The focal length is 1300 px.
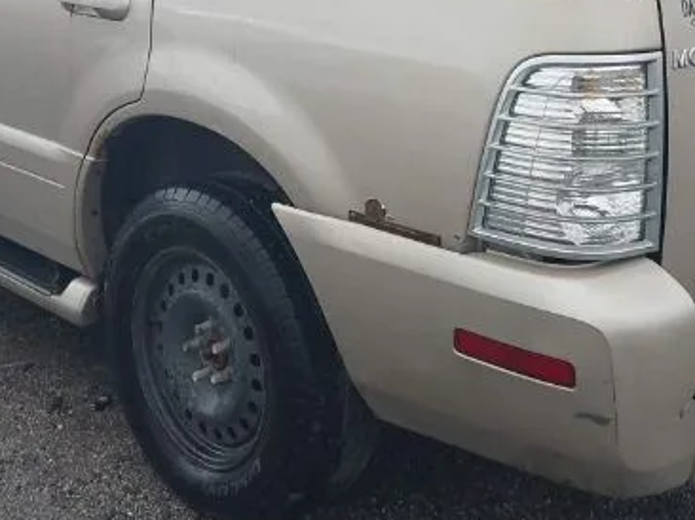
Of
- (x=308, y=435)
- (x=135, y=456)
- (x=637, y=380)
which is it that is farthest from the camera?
(x=135, y=456)

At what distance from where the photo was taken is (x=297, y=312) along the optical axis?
291 centimetres

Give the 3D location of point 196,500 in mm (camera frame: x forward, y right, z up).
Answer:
(3285, -374, -592)

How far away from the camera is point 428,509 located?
3390mm

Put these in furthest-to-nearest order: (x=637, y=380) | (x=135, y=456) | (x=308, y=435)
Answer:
(x=135, y=456) → (x=308, y=435) → (x=637, y=380)

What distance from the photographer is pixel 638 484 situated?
2.52 meters

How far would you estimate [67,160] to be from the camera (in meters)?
3.47

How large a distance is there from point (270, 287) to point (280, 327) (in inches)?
3.6

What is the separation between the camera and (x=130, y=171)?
11.4 feet

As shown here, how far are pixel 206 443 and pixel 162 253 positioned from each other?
50 centimetres

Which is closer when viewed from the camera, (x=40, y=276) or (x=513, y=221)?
(x=513, y=221)

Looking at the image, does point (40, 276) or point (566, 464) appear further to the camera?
point (40, 276)

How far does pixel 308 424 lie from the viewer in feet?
9.80

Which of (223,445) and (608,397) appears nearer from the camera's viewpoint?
(608,397)

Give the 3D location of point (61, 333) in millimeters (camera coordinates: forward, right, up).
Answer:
(4429, -962, -243)

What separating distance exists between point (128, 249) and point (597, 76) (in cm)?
142

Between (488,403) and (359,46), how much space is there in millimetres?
759

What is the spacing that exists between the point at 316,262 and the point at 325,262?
0.10ft

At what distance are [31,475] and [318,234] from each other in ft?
4.14

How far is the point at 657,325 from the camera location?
7.75 feet

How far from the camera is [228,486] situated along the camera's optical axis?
126 inches

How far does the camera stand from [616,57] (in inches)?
92.0

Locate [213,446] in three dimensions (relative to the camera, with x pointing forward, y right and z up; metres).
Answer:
(3.30, -0.33, -0.46)
